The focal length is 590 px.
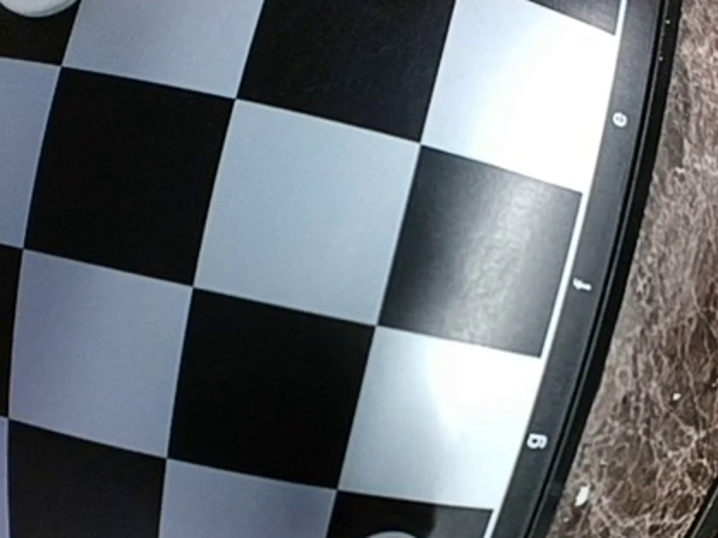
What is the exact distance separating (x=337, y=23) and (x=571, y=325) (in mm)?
68

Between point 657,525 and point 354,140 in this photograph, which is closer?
point 354,140

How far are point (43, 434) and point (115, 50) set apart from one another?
6.8 centimetres

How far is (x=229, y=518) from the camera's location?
0.331 feet

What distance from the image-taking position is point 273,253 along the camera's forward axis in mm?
96

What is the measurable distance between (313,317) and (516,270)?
36 mm

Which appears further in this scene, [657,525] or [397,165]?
[657,525]

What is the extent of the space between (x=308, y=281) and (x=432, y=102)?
0.119 ft

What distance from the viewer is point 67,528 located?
3.83 inches

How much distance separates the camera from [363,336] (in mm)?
100

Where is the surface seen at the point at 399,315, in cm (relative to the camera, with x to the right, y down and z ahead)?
(0.7, 0.8, 10.0)

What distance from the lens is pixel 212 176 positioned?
9.3 centimetres

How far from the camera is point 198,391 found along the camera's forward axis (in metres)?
0.10

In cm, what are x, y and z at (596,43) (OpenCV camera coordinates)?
(4.4, -4.3, 9.9)

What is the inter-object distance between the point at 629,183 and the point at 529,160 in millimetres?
21

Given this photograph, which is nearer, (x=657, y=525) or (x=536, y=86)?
(x=536, y=86)

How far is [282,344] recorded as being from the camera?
98mm

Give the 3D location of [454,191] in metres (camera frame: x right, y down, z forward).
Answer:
(0.016, -0.013, 0.099)

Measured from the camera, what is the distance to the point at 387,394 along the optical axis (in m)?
0.10

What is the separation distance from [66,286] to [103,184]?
18mm

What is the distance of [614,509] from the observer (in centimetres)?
13.0
